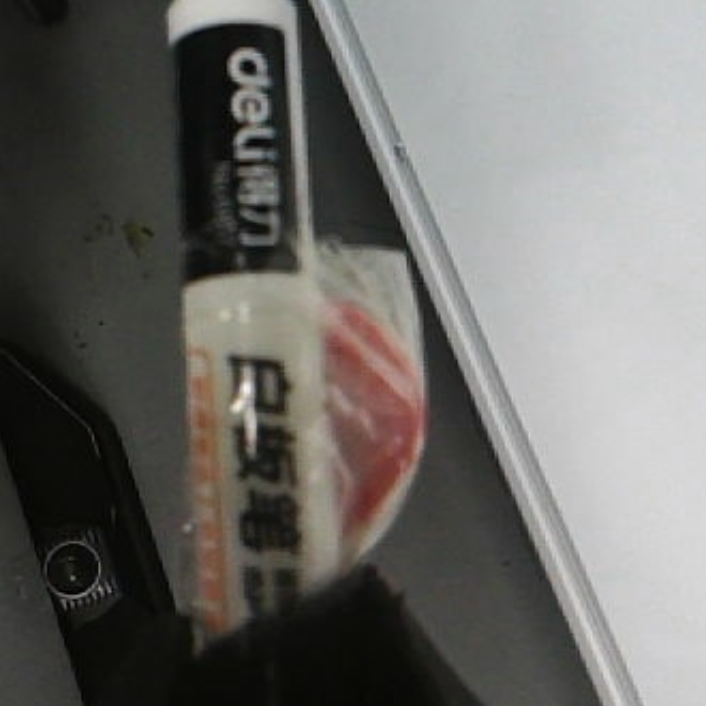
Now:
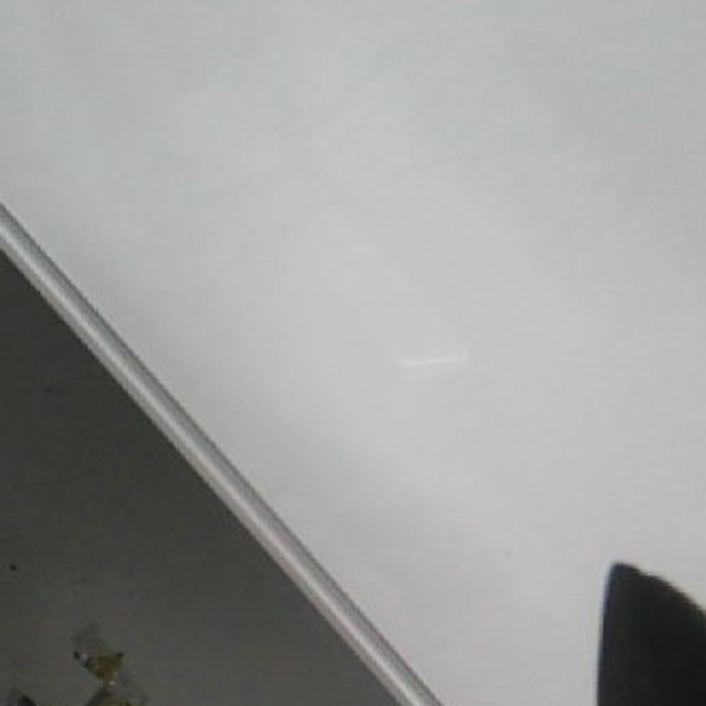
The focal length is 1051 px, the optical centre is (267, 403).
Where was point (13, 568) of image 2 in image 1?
hidden
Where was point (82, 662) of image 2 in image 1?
hidden
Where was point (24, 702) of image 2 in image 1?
hidden
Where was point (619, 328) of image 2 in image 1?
out of view
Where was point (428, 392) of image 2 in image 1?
out of view
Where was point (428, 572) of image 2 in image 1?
out of view
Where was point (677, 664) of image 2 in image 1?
on the gripper
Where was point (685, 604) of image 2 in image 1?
on the gripper
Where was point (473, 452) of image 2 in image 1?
out of view
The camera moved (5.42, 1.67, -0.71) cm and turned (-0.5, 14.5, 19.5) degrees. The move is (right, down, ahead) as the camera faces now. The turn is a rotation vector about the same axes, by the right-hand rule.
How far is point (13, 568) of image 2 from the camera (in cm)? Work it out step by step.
In image 1: hidden, so can't triangulate
Estimated depth ≈ 109.7 cm
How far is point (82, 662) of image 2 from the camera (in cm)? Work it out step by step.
In image 1: hidden, so can't triangulate
Estimated depth ≈ 109.2 cm
